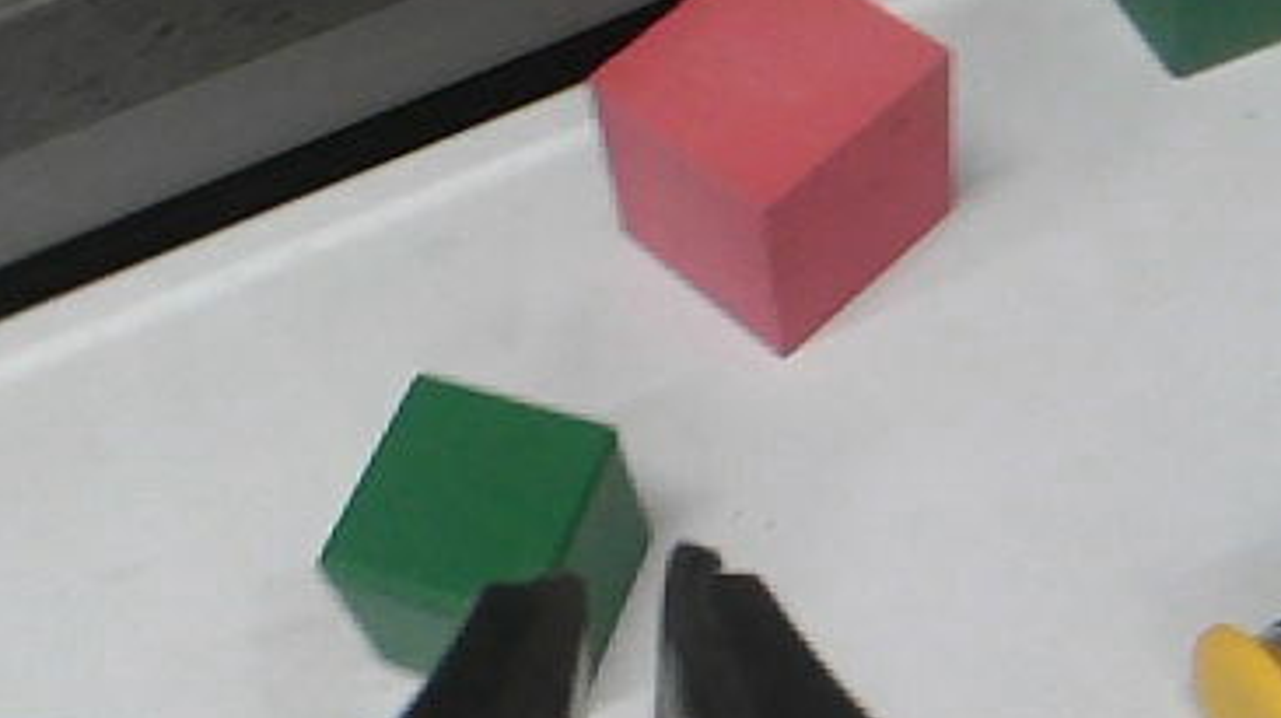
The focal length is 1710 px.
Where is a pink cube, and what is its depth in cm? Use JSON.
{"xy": [775, 124], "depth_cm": 38.2}
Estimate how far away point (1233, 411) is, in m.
0.388
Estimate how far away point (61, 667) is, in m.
0.406
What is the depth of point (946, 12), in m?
0.472
